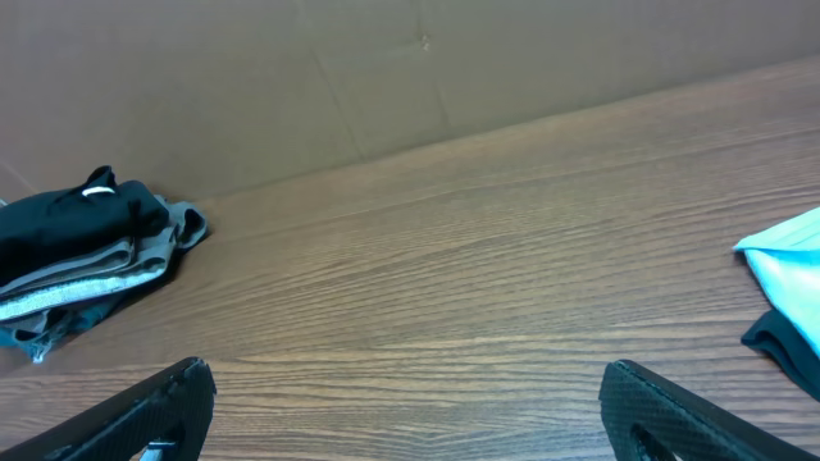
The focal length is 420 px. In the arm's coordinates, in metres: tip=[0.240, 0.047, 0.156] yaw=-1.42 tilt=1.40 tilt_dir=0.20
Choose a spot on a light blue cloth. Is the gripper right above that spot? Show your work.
Light blue cloth: at (782, 250)
Going straight down, the gripper lands: below the picture
Error right in the picture ≈ 0.208 m
Error up in the picture ≈ 0.155 m
Picture right, in the arm's axes = (cos(yaw), sin(yaw)) = (cos(-1.42), sin(-1.42)) = (0.150, -0.989)
Picture up, in the arm's axes = (-sin(yaw), cos(yaw)) = (0.989, 0.150)
Move = error right · picture right + error up · picture up = 0.208 · (0.150, -0.989) + 0.155 · (0.989, 0.150) = (0.184, -0.182) m
New position = tip + move = (0.240, 0.047) + (0.184, -0.182) = (0.424, -0.135) m
Distance to move = √(0.184² + (-0.182)²) = 0.259 m
Lined up (within 0.02 m)? 0.259 ≥ 0.02, so no
